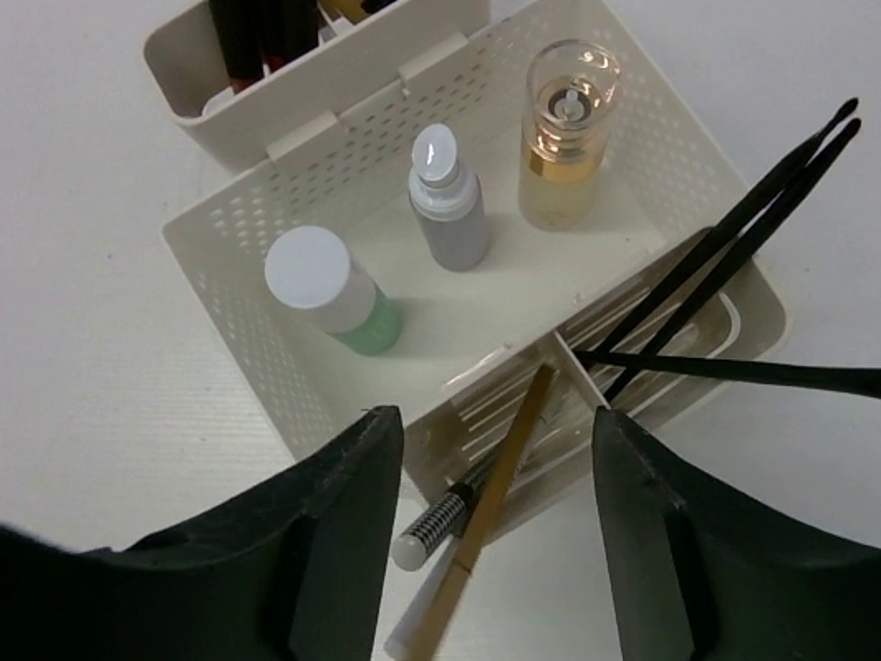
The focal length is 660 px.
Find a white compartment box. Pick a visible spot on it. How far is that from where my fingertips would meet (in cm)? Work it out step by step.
Where the fingertips would meet: at (494, 422), depth ~ 14.9 cm
White compartment box: at (545, 295), depth ~ 33.8 cm
Forward = object depth - fingertip depth = 33.8 - 14.9 = 18.9 cm
Right of the fingertips ~ 2.6 cm
Down from the fingertips ~ -3.9 cm
Distance = sqrt(forward**2 + right**2 + down**2) = sqrt(18.9**2 + 2.6**2 + (-3.9)**2) = 19.5 cm
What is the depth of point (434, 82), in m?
0.267
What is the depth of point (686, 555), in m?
0.073
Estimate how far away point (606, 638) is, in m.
0.313
